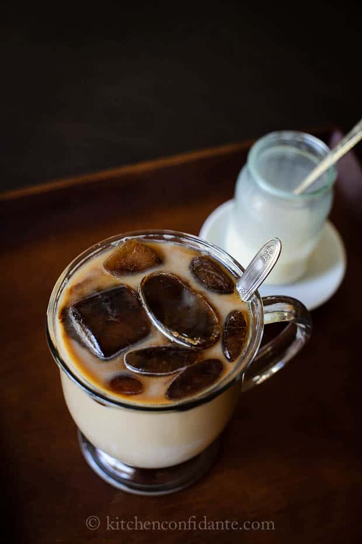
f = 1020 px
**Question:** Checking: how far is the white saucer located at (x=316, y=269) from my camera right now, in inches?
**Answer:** 24.2

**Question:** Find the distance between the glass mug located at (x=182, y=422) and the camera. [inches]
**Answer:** 17.6

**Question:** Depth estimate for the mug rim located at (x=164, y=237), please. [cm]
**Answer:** 48.7

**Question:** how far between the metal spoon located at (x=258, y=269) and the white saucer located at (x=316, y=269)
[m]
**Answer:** 0.169

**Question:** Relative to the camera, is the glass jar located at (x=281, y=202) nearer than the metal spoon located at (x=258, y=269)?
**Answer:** No

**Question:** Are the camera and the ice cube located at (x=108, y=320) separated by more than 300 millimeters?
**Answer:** Yes

